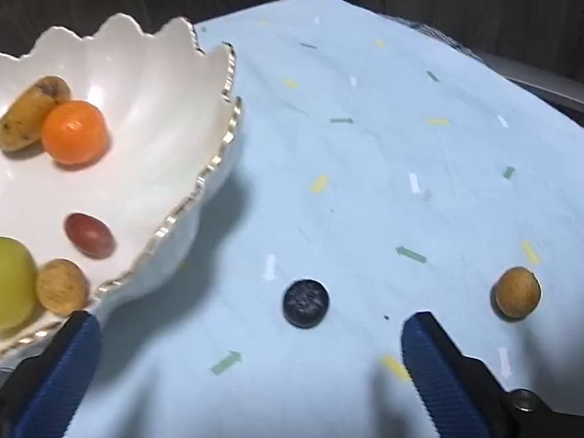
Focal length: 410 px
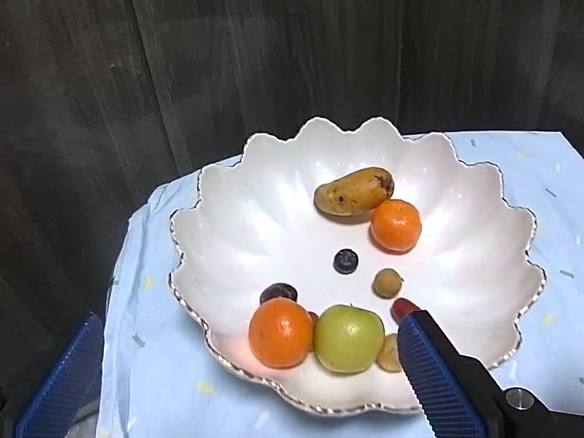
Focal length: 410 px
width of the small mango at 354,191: 0.036 m.
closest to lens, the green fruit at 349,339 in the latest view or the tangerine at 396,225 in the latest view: The green fruit.
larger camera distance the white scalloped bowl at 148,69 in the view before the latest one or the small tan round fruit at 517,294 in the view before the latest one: The white scalloped bowl.
